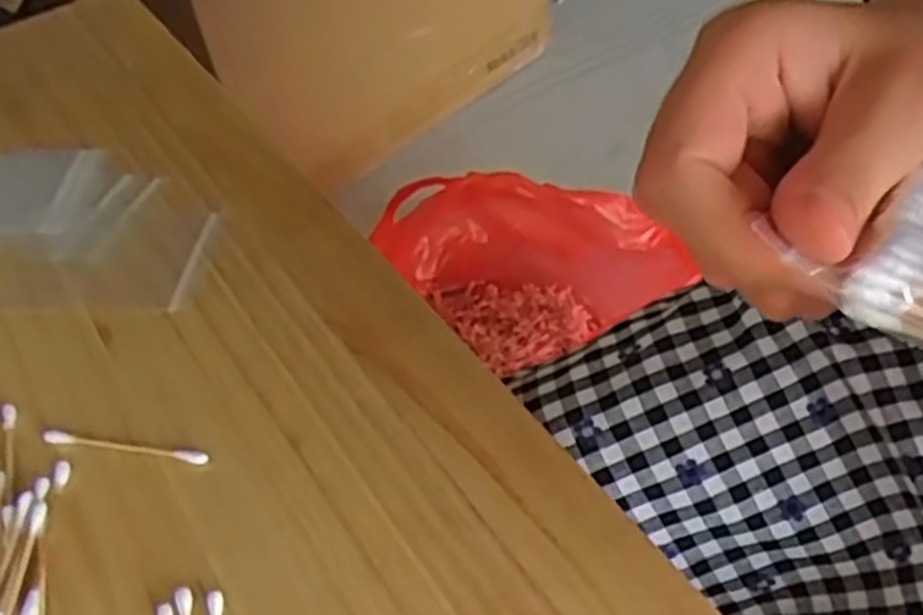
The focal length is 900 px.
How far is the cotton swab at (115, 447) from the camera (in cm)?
36.0
